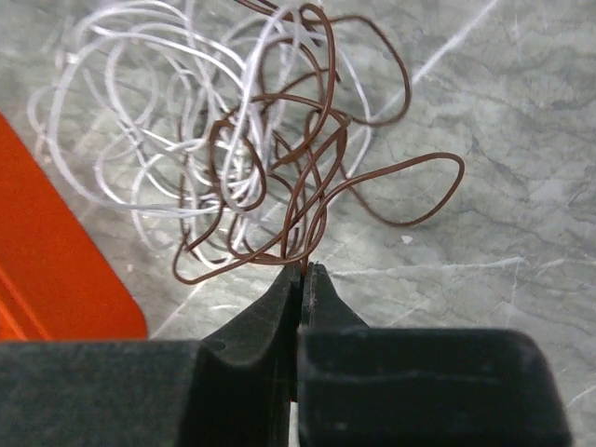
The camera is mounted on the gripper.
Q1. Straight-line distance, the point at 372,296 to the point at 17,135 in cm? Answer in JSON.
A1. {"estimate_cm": 22.8}

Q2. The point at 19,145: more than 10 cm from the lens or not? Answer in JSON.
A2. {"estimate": true}

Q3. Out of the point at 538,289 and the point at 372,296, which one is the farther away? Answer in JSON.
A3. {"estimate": "point at 372,296"}

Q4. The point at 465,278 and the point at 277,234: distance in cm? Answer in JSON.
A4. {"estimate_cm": 8.6}

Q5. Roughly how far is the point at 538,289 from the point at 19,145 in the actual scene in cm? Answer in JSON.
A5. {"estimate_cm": 28.4}

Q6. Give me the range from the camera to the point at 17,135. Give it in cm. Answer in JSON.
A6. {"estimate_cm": 24.9}

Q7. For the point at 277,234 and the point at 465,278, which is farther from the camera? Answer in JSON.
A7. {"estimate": "point at 277,234"}

